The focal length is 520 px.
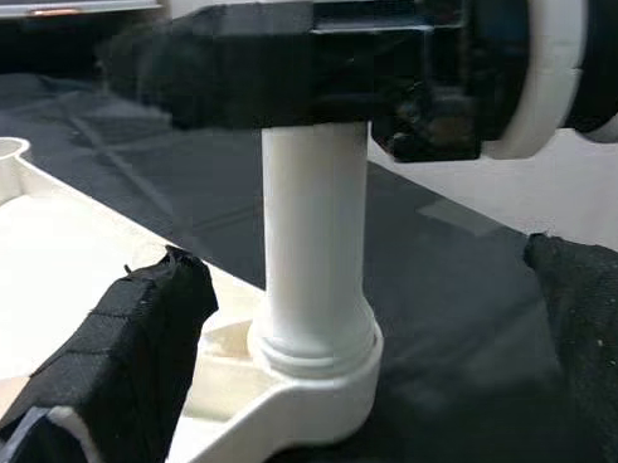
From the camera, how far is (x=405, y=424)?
8.74 inches

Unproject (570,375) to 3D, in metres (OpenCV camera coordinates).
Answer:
(0.044, 0.024, 0.085)

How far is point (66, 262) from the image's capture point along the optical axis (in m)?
0.333

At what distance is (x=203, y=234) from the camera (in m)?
0.366

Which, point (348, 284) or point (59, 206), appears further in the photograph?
point (59, 206)

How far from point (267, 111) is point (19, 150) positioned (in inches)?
14.17

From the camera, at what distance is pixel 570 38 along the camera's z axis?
13.4 centimetres

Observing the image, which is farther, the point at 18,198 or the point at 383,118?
the point at 18,198

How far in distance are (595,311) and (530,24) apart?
0.294ft

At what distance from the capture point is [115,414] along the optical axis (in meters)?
0.068

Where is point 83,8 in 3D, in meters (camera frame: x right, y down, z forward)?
(-0.330, -0.329, 0.766)

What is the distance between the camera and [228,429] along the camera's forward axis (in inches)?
7.41

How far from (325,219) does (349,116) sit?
0.056m

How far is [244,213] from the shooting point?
396 millimetres

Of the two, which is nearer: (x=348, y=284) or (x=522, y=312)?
(x=348, y=284)

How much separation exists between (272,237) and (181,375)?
0.116m

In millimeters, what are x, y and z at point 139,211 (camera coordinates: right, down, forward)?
(-126, -15, 393)

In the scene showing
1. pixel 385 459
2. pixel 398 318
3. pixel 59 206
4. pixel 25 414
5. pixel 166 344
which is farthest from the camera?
pixel 59 206

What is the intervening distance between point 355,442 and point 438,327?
88 mm

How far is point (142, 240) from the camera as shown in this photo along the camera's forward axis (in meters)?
0.328

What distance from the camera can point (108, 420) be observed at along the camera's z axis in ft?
0.217

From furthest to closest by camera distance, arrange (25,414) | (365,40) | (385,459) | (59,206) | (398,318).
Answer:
(59,206), (398,318), (385,459), (365,40), (25,414)

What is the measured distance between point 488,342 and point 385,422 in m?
0.079
